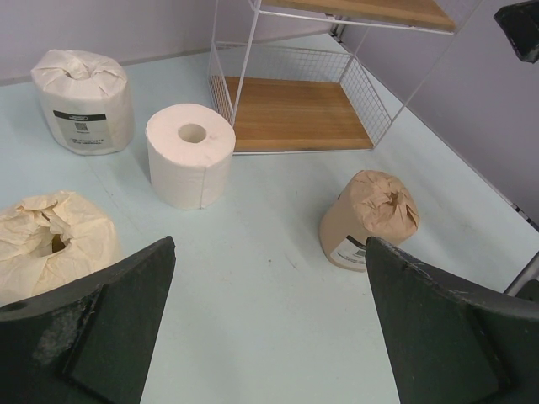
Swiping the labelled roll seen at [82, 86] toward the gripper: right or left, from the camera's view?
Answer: right
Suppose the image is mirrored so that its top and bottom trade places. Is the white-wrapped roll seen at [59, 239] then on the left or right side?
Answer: left
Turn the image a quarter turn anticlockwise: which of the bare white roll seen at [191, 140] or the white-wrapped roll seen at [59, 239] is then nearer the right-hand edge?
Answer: the white-wrapped roll
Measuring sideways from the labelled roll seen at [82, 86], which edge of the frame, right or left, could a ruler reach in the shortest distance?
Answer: left
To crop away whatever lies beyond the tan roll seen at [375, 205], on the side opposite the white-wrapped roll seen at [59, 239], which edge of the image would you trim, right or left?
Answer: right
